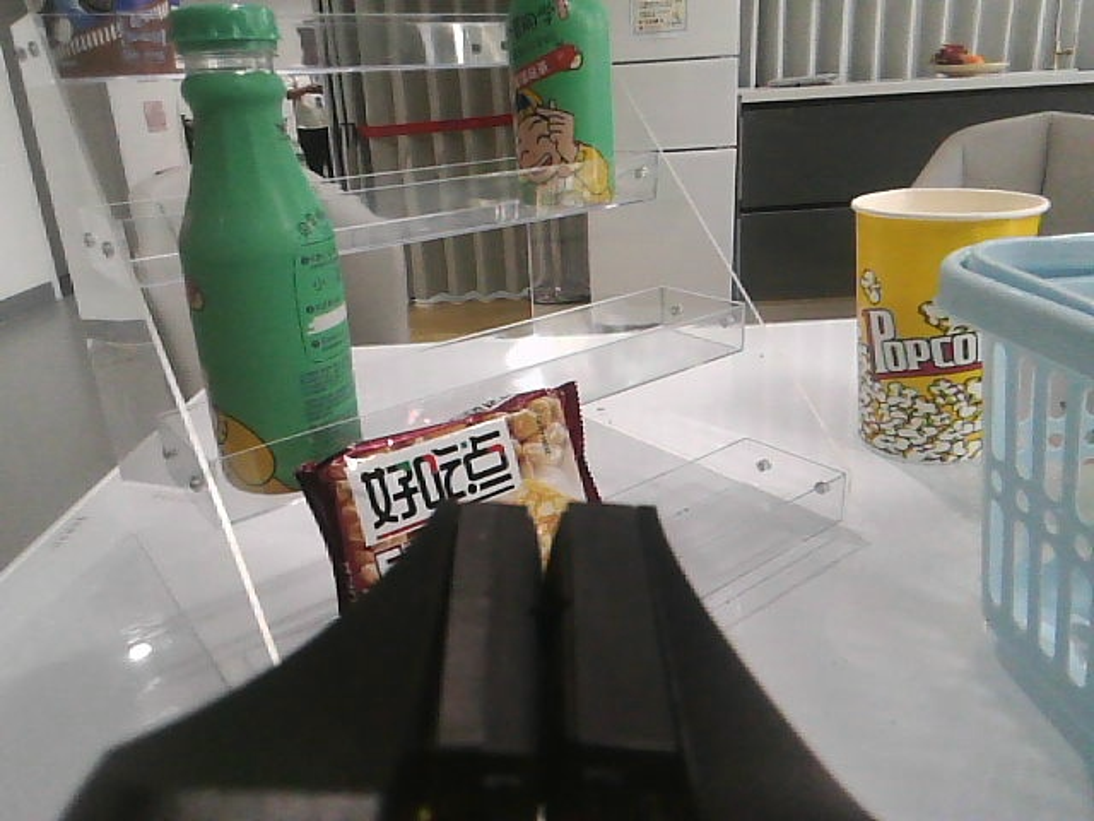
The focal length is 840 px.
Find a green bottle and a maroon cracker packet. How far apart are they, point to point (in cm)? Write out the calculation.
Green bottle: pixel (262, 289), depth ≈ 35.0 cm
Maroon cracker packet: pixel (458, 488), depth ≈ 37.0 cm
Difference across the image ≈ 11.7 cm
Depth difference = 37.0 - 35.0 = 2.0 cm
Straight-line distance = √(difference across the image² + depth difference²) = √(11.7² + 2.0²) = 11.9 cm
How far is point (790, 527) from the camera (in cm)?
52.1
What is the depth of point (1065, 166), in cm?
155.8
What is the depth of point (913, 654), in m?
0.402
